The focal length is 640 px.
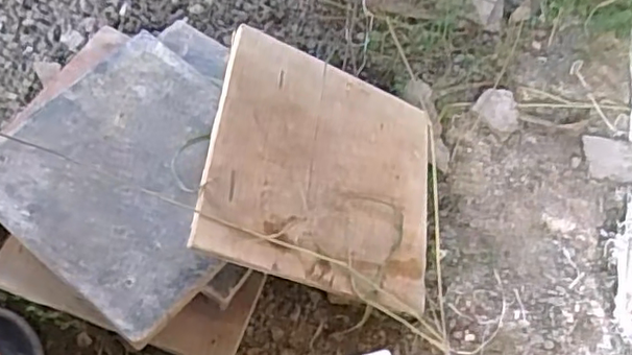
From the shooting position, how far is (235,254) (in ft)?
1.84

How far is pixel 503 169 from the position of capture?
753mm

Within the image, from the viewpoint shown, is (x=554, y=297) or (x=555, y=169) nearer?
(x=554, y=297)

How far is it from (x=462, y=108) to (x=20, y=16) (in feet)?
1.79

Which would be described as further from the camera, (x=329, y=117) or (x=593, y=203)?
(x=593, y=203)

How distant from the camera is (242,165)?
589 mm

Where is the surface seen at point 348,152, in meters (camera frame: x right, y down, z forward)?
(0.034, -0.025, 0.667)

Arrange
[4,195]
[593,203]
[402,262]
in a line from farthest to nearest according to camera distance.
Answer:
[593,203], [402,262], [4,195]

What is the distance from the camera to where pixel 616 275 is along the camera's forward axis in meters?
0.70

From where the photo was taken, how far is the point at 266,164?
0.60 meters

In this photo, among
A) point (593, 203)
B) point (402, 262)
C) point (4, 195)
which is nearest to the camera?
point (4, 195)

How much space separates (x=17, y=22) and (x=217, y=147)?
0.36 m

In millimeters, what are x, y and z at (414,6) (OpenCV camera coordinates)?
(128, -222, 834)

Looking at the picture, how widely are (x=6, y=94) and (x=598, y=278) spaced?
0.69 m

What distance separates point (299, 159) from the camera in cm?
63.0

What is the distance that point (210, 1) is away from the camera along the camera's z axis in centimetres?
81.6

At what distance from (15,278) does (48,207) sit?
8.1cm

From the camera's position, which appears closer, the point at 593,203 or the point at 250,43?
the point at 250,43

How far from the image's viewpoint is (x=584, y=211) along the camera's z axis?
73.6cm

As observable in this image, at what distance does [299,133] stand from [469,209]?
226 millimetres

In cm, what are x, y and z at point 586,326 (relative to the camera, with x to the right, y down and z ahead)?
(28.4, 15.6, 67.3)

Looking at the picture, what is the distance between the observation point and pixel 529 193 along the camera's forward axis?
0.74 meters

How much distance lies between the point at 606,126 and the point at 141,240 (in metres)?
0.57
